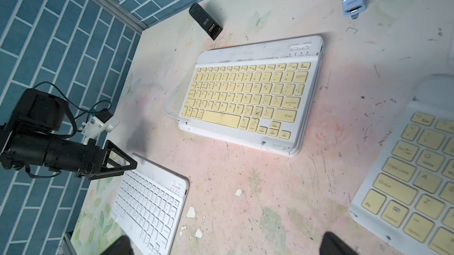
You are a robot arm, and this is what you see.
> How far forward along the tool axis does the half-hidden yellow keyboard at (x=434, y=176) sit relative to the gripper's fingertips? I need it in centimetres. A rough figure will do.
approximately 7 centimetres
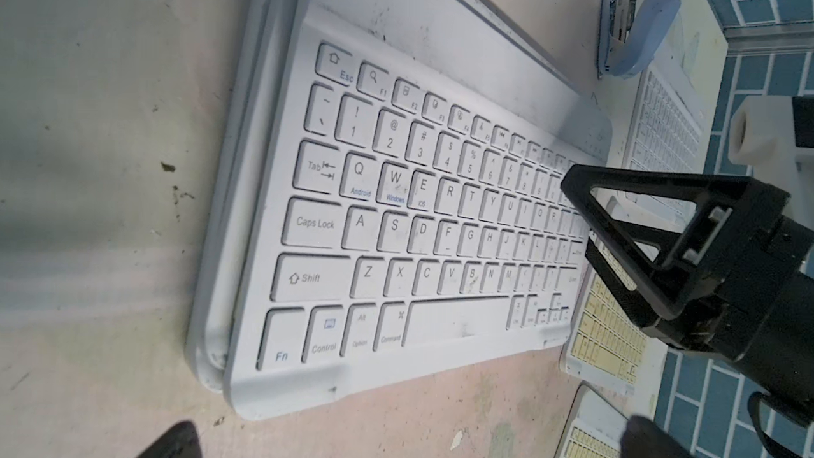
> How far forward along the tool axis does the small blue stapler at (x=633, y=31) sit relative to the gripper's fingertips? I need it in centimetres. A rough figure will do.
approximately 25 centimetres
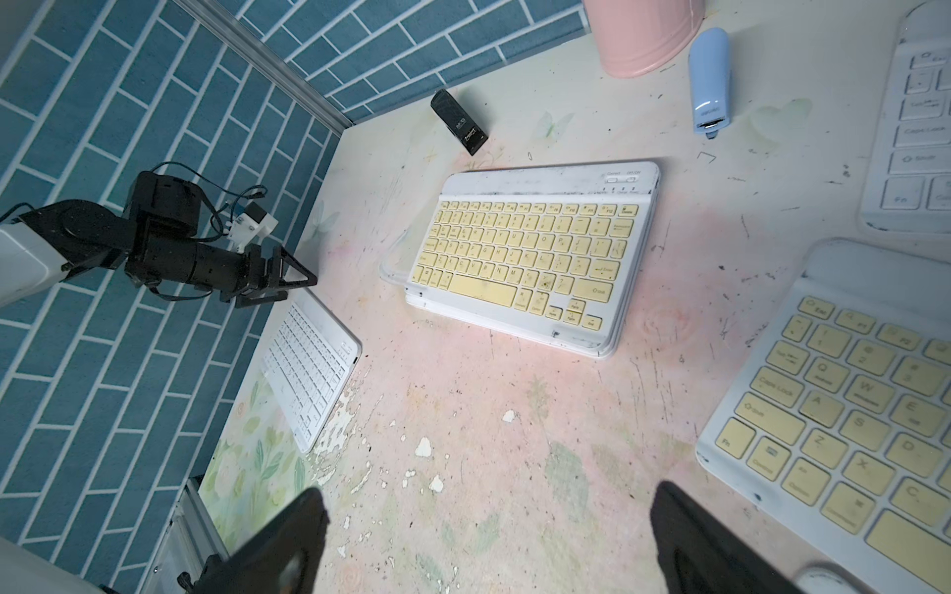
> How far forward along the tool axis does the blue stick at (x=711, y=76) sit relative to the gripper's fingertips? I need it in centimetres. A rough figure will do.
approximately 23 centimetres
